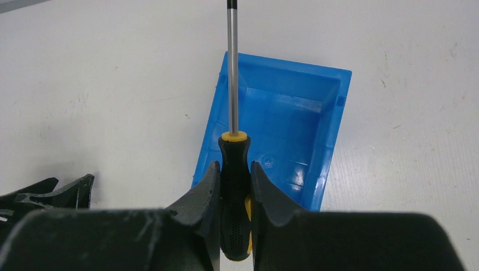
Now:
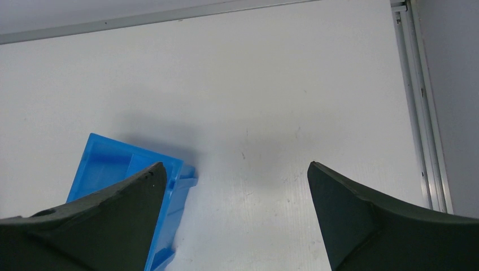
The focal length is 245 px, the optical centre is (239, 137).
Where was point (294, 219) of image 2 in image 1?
[458, 153]
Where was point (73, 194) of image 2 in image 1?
[212, 124]
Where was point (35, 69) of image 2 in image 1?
[121, 13]
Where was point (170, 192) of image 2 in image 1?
[341, 109]
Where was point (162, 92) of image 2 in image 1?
[274, 20]
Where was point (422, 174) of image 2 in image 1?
out of view
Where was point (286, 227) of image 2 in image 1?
[447, 163]
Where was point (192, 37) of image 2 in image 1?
out of view
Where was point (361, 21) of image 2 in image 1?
out of view
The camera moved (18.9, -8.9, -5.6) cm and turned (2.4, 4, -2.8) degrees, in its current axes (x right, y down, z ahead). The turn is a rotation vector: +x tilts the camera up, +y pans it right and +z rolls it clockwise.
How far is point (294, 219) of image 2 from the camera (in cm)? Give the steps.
In image 1: (458, 153)
Lens distortion: small
Without the rotation = (458, 153) rotated by (-2.4, -4, 2.8) degrees = (429, 172)
Parallax in x = 429 − 294 = 135 px
Pixels from centre = 429 − 239 = 190 px
Depth = (focal length × move right − pixels from centre × move ahead) / parallax = (245 × 18.9 − 190 × (-5.6)) / 135 = (4630.5 − (-1064)) / 135 = 5694.5 / 135 = 42.2 cm
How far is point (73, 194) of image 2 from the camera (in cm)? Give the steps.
In image 1: (212, 124)
Lens distortion: small
Without the rotation = (212, 124) rotated by (-2.4, -4, 2.8) degrees = (195, 132)
Parallax in x = 195 − 73 = 122 px
Pixels from centre = 195 − 239 = -44 px
Depth = (focal length × move right − pixels from centre × move ahead) / parallax = (245 × 18.9 − (-44) × (-5.6)) / 122 = (4630.5 − 246.4) / 122 = 4384.1 / 122 = 35.9 cm
